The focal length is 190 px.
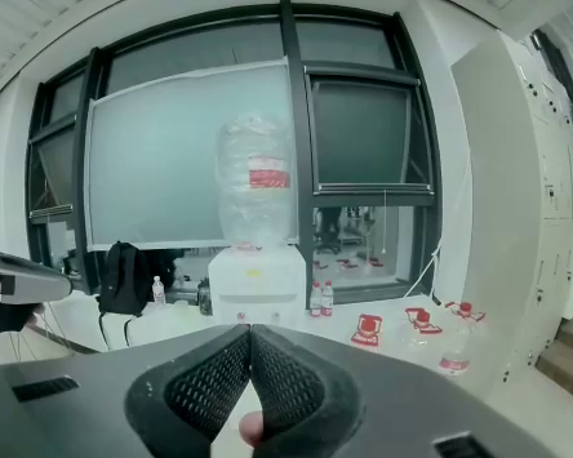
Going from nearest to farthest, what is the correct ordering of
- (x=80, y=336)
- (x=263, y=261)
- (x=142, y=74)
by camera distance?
1. (x=263, y=261)
2. (x=80, y=336)
3. (x=142, y=74)

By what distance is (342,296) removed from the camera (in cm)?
127.6

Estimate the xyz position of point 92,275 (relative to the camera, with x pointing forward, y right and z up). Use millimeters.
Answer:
(1074, -1524, -383)

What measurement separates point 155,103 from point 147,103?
0.071 meters

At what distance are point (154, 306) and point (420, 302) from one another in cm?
177.0

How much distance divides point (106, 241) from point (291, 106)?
1.675 metres

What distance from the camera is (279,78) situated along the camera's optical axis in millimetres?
1114

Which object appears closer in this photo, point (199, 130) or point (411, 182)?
point (199, 130)

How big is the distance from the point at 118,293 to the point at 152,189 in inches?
29.25

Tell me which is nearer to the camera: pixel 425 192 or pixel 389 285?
pixel 425 192

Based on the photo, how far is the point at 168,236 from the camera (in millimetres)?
1164

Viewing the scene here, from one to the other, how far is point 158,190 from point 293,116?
996 mm

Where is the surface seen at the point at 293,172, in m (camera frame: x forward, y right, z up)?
(1.121, 0.046, 0.330)

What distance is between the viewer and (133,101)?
102.5 cm

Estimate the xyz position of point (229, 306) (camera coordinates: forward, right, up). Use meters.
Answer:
(0.575, -0.176, -0.247)

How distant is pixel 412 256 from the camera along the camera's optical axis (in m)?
1.432

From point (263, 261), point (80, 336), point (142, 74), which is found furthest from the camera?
point (142, 74)

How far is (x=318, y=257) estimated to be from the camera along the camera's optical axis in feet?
4.453

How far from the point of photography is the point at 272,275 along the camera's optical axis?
22.53 inches

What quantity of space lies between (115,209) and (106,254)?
1.342 feet

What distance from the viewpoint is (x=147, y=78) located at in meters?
1.061

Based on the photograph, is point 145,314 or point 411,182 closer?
point 145,314

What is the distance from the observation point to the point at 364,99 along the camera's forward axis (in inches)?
46.80
